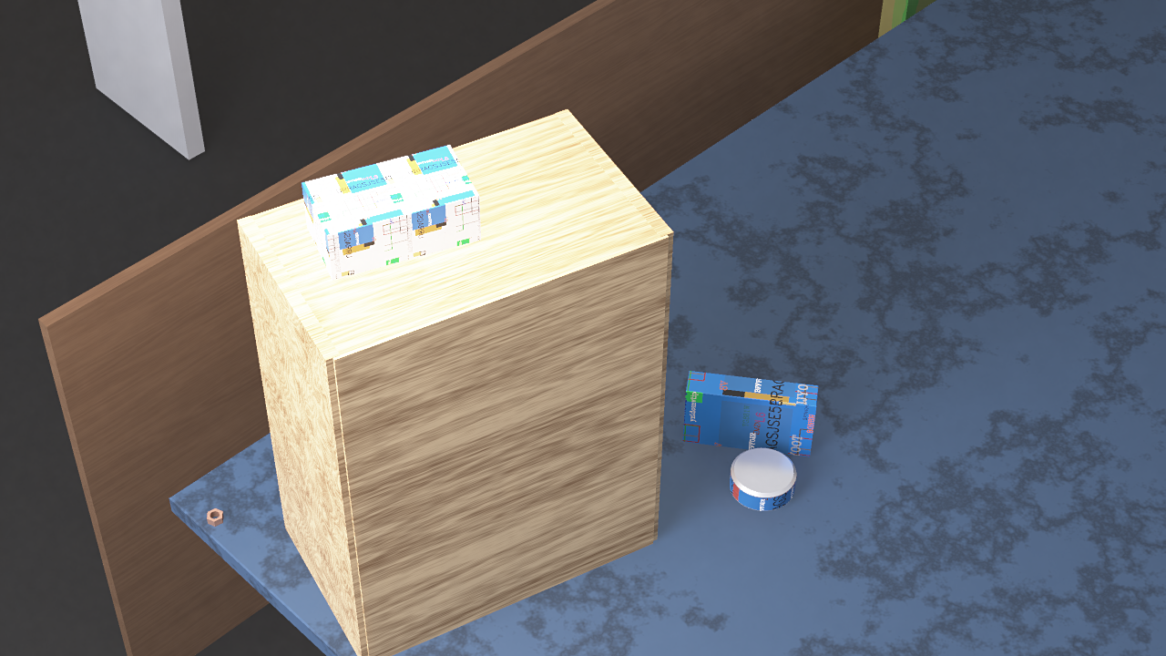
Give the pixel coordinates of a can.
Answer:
(762, 479)

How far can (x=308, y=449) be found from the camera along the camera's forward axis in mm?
2210

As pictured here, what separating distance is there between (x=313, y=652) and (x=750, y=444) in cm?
93.3

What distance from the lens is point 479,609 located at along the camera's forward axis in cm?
239.4

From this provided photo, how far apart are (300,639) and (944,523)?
1156 millimetres

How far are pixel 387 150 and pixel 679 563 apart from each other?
774 mm

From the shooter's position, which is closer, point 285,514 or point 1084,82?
point 285,514

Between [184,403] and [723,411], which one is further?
[184,403]

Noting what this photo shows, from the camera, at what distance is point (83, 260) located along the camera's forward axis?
12.479 feet

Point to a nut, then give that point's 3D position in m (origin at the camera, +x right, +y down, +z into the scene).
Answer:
(215, 514), at (-0.471, 0.239, 2.514)

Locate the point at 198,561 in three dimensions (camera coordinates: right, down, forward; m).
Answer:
(-0.593, 0.360, 3.021)

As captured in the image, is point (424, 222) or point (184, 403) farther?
point (184, 403)

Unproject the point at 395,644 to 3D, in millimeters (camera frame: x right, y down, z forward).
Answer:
(-225, 380, 2354)

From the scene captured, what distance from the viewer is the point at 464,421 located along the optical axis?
214.9cm

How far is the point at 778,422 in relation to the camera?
2.56m

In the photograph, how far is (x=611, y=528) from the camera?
2.42 m

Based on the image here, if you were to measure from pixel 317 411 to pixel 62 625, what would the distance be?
4.214 ft

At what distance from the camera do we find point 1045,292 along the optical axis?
2822mm

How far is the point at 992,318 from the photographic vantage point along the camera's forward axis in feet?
9.13
